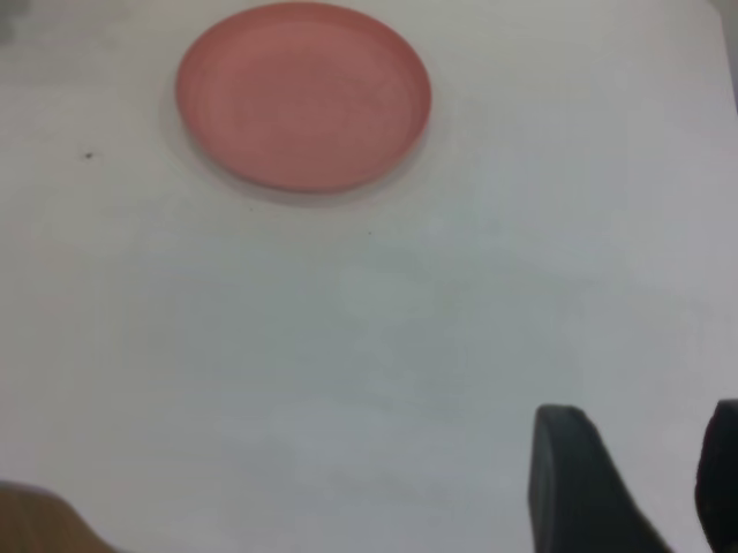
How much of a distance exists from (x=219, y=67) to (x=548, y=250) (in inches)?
12.16

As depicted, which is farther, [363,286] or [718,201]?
[718,201]

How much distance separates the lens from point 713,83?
63.6 centimetres

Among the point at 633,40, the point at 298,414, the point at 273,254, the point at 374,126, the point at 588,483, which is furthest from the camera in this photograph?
the point at 633,40

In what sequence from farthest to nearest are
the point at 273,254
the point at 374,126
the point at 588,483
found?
the point at 374,126, the point at 273,254, the point at 588,483

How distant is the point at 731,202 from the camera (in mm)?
564

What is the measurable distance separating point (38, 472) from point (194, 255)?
0.172 meters

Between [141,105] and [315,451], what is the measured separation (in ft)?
1.051

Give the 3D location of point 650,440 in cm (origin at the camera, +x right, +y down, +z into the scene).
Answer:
(18.5, 10.2, 45.4)

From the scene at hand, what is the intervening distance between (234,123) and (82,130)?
0.385 ft

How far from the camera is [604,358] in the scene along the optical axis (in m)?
0.482

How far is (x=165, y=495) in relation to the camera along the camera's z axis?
41.4 centimetres

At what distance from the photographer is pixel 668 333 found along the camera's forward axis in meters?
0.497

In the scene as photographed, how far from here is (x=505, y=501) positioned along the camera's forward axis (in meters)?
0.427

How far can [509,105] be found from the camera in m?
0.603

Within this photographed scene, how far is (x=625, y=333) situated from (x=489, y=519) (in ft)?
0.551

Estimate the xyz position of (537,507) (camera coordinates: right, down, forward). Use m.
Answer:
(0.028, 0.036, 0.114)

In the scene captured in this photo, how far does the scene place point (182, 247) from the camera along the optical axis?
19.87 inches

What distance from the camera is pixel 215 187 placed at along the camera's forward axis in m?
0.535

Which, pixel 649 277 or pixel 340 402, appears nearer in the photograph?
pixel 340 402

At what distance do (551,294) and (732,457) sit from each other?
396 millimetres

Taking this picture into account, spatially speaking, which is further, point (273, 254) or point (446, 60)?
point (446, 60)

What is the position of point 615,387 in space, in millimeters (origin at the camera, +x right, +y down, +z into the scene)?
(168, 70, 472)
